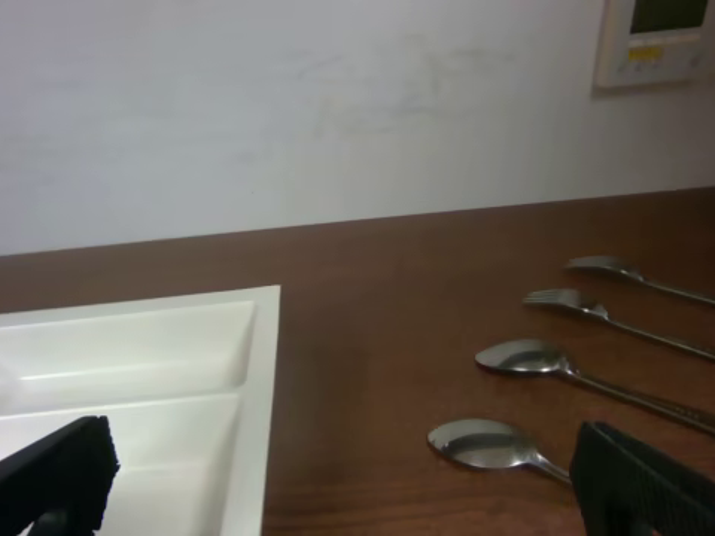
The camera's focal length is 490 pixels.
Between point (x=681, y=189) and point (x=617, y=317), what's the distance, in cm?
35.0
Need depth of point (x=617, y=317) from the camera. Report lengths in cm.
42.0
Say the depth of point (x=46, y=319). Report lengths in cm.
38.1
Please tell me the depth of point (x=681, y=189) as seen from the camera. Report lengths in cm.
65.8
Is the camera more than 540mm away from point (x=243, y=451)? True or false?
false
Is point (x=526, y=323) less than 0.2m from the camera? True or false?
false
